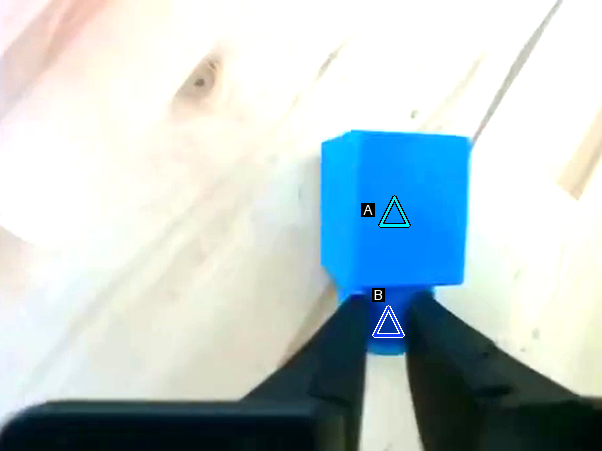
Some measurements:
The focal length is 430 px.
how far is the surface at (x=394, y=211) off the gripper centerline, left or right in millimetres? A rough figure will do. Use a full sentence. The left-right offset of the surface at (x=394, y=211) with respect to the end effector is 2 mm to the right.
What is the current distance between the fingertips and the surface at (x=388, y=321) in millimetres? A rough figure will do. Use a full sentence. From the end effector fingertips to the surface at (x=388, y=321) it is 6 mm.
